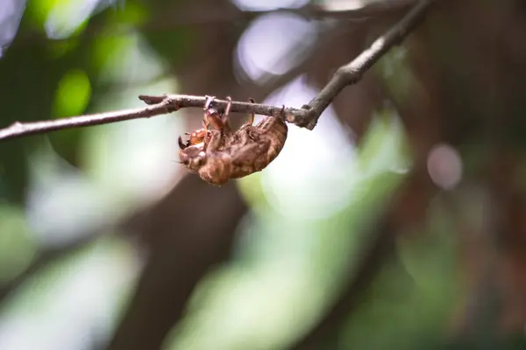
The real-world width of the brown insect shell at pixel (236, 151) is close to 0.012 metres.
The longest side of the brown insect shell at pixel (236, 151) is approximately 0.026 metres.
